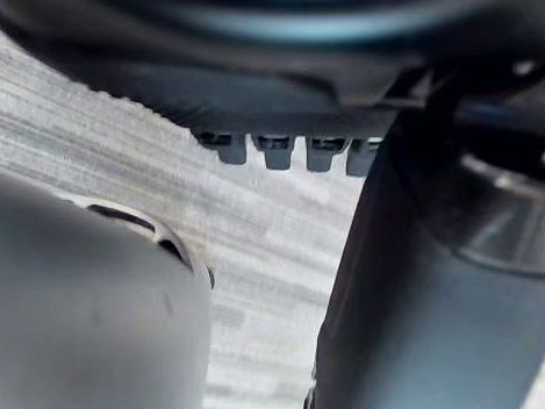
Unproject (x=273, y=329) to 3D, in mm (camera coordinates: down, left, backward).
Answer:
(225, -3, -618)

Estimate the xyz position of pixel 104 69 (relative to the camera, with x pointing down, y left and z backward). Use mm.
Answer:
(-20, 25, -55)

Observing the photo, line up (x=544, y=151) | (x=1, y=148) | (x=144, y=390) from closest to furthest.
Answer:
(x=544, y=151) < (x=144, y=390) < (x=1, y=148)

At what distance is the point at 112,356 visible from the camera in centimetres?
15.8

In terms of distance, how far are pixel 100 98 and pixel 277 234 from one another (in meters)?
0.342

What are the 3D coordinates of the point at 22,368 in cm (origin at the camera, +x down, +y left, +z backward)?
(6.8, 10.3, -15.3)

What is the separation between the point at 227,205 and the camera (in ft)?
1.954

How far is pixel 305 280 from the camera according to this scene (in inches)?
25.34

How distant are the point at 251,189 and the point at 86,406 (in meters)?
0.492

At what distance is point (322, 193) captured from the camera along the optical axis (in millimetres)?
666

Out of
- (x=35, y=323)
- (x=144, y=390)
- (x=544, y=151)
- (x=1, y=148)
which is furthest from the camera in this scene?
(x=1, y=148)

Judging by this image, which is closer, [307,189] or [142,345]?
[142,345]

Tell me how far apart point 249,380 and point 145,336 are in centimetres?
46.4

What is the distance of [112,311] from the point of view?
0.564ft

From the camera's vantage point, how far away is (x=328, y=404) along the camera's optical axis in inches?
2.25

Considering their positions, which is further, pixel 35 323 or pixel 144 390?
pixel 144 390

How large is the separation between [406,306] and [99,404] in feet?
0.472

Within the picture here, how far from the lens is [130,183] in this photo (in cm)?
54.3

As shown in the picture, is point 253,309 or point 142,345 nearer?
point 142,345

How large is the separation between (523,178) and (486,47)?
17 mm

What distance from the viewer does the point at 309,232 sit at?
652 mm

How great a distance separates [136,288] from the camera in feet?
0.675

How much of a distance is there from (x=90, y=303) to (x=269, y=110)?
0.138 meters
